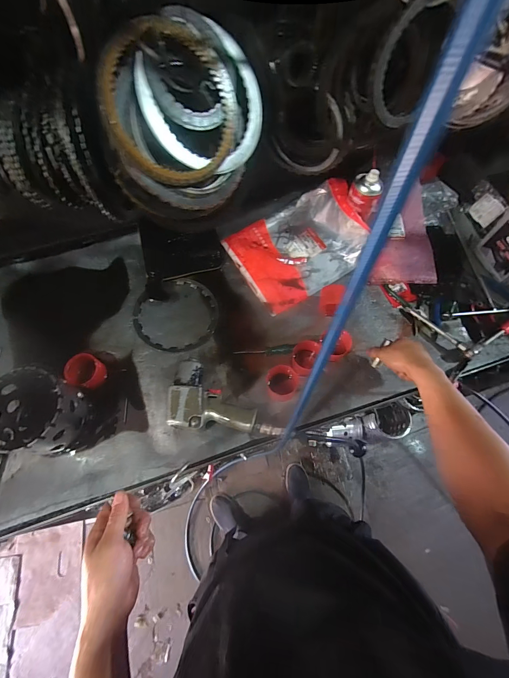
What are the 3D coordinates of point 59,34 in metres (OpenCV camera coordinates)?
(-0.250, -0.390, 0.397)

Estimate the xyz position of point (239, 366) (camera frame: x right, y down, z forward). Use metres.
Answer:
(-0.033, 0.063, 0.693)

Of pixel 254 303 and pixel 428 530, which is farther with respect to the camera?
pixel 428 530

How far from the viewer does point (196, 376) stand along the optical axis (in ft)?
2.056

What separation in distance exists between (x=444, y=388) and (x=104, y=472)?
61.7 cm

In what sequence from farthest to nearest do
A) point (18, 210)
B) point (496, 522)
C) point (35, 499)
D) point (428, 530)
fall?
point (428, 530) > point (18, 210) > point (35, 499) > point (496, 522)

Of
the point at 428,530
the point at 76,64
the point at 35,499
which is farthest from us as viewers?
the point at 428,530

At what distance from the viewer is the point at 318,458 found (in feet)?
4.392

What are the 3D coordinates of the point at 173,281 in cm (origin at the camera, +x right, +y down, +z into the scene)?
(-19.7, -13.9, 75.2)

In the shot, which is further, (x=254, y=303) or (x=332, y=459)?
(x=332, y=459)

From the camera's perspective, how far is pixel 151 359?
683 mm

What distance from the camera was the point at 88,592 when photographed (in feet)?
1.126

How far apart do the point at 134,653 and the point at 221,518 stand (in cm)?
52.1

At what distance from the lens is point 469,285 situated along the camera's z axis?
723 mm

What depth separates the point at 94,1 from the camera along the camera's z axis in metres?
0.410

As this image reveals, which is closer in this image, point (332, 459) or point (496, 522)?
point (496, 522)

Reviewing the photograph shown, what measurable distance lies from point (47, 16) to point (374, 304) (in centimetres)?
71.7

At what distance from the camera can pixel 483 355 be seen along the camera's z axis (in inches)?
26.20

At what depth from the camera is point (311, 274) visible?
0.760 meters

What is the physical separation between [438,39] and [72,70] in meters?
0.575

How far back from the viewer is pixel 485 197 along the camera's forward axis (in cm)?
78.0

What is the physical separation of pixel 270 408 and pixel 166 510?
0.903 metres

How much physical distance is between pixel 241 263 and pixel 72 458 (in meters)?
0.559
